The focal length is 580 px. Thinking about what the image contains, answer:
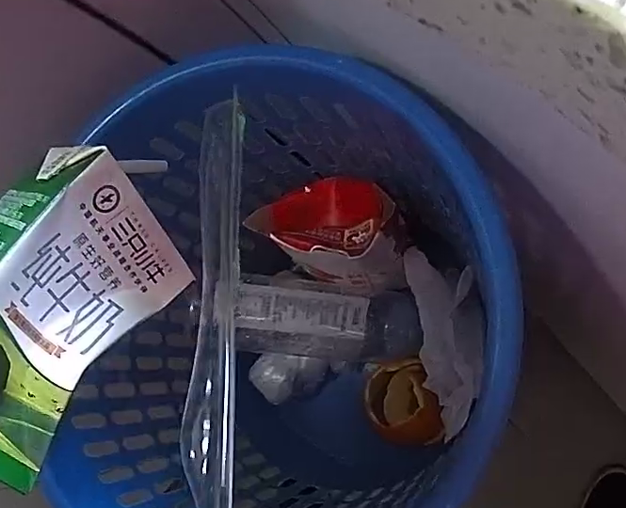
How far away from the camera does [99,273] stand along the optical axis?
0.589 ft

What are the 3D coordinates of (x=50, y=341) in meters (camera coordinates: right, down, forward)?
(-0.082, 0.026, 0.168)

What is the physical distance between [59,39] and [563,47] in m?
0.276

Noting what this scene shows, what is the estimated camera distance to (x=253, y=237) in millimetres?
409

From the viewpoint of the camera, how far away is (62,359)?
0.171 metres

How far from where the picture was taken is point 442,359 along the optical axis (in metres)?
0.372

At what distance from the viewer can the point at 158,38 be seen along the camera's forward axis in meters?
0.310

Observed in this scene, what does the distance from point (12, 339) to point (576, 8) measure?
166 mm

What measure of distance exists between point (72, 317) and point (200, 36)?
0.217 meters

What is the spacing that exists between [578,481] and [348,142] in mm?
626

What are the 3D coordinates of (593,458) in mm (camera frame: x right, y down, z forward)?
(394, 251, 690)

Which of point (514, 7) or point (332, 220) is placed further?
point (332, 220)

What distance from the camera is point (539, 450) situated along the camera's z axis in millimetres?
714

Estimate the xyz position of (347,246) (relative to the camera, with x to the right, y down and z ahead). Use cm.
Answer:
(2.2, -0.5, 36.1)

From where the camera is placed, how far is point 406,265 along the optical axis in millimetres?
392

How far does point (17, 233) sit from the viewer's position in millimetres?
160

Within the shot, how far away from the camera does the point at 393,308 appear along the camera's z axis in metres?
0.414

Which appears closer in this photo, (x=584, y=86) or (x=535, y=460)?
(x=584, y=86)

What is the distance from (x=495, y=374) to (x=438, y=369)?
0.185 m

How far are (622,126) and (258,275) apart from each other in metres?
0.361

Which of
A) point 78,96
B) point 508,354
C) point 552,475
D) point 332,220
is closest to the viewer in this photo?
point 508,354

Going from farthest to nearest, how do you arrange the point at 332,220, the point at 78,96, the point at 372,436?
the point at 372,436 → the point at 332,220 → the point at 78,96
